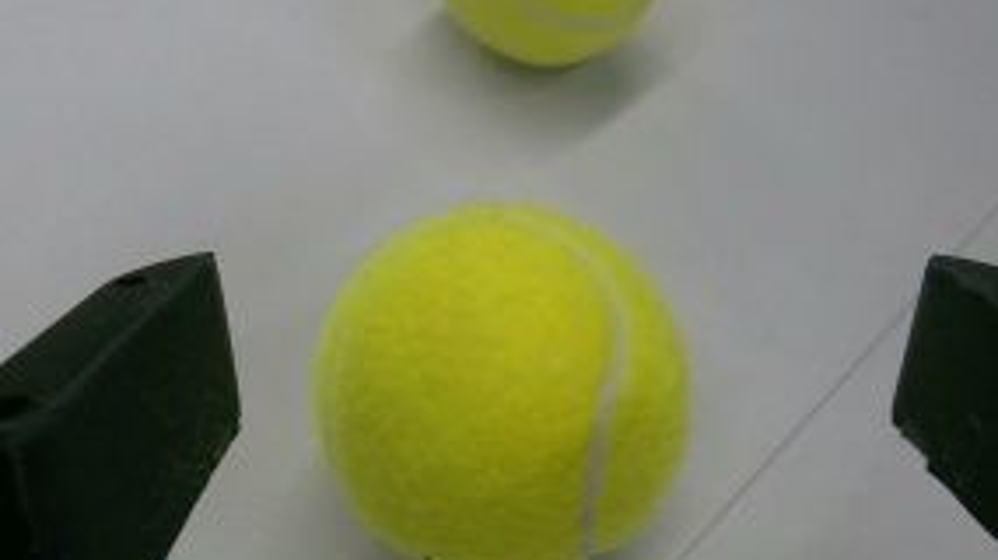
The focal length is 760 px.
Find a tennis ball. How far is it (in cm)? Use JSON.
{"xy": [506, 372], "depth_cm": 10.7}
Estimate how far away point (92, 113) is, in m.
0.203
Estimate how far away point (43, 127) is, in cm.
19.8
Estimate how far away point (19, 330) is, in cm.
16.9
